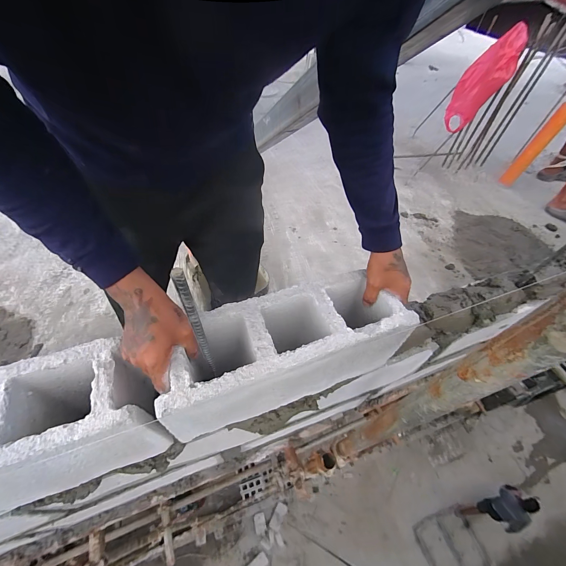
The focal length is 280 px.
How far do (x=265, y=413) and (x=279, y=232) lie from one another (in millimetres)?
996

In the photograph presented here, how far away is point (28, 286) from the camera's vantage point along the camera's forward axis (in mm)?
1069

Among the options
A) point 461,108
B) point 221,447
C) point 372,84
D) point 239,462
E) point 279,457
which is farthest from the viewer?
point 279,457

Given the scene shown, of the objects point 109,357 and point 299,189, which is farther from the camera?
point 299,189

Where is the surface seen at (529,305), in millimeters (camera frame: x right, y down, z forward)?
(618, 57, 696)

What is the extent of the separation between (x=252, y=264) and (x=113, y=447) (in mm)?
400

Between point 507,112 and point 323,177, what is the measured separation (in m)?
1.001

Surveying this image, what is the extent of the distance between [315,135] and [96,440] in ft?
6.079

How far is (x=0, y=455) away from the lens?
27.8 centimetres

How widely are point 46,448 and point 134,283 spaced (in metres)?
0.187

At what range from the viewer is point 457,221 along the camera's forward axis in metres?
1.498

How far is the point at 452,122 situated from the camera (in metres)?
1.384

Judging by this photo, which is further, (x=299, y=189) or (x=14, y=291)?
(x=299, y=189)

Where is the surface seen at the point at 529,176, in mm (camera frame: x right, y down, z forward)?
(1501, -649, 1689)

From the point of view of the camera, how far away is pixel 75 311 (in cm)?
102.8

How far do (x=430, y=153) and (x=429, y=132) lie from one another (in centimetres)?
13.0

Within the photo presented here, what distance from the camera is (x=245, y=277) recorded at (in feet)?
2.050

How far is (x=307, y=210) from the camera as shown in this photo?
147.6 centimetres

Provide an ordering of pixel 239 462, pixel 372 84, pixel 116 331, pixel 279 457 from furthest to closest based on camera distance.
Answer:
pixel 279 457 > pixel 116 331 > pixel 239 462 > pixel 372 84

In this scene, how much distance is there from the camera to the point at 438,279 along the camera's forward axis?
1289 millimetres

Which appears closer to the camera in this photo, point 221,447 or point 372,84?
point 372,84

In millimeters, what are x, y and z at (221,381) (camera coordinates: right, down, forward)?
(-73, 118, 331)

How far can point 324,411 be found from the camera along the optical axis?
0.746 meters
